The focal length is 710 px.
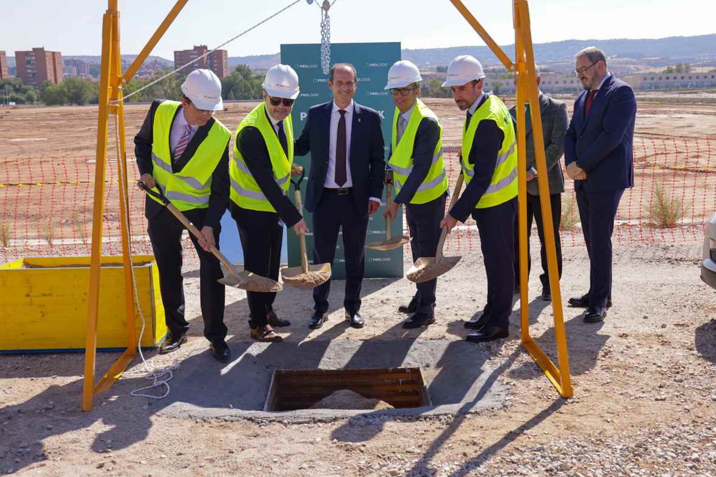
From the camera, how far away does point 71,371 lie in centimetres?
505

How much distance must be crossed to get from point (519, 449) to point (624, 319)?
8.59 feet

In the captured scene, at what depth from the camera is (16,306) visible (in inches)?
209

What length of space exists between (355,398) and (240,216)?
5.37ft

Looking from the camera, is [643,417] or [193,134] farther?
[193,134]

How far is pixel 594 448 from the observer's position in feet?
12.5

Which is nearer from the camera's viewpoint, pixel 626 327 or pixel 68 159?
pixel 626 327

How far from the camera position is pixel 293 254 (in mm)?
7380

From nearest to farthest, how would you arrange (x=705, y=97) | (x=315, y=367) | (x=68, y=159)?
(x=315, y=367), (x=68, y=159), (x=705, y=97)

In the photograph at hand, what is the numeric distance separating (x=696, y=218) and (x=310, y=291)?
693 centimetres

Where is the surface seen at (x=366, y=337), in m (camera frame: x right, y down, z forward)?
(0.07, 0.81, 5.79)

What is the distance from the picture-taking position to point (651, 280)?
714 centimetres

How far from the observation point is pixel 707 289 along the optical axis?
6722mm

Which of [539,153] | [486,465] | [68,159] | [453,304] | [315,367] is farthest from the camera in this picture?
[68,159]

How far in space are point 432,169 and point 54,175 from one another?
15593 millimetres

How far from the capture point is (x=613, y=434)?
3966 mm

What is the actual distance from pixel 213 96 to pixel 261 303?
1735 mm

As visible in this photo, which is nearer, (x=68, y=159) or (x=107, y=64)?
(x=107, y=64)

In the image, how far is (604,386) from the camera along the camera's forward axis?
4633mm

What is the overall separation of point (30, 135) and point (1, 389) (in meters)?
31.6

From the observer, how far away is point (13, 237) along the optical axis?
10.6 meters

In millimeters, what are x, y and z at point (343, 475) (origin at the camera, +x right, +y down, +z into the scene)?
(-73, 1212, 3613)

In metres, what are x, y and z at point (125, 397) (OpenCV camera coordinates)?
(-1.50, 1.03, 4.56)
